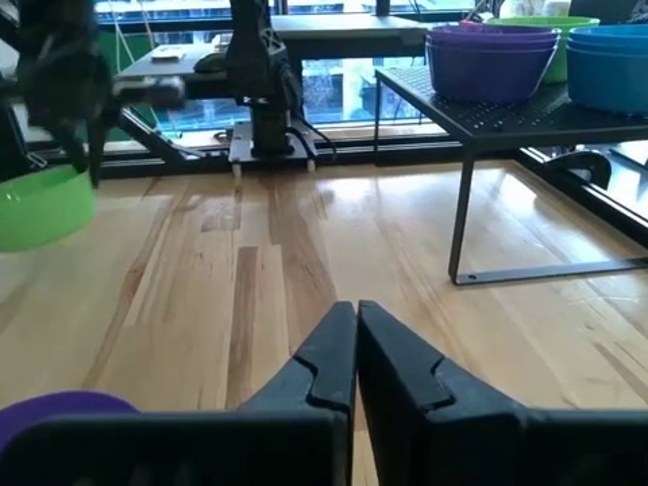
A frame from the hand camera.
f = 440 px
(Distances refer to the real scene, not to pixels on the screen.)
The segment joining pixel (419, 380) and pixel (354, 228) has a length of 0.420 metres.
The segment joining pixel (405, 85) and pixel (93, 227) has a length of 0.387 metres.
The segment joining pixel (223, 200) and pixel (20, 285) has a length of 0.238 metres.
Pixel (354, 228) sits 0.485 metres from the camera.
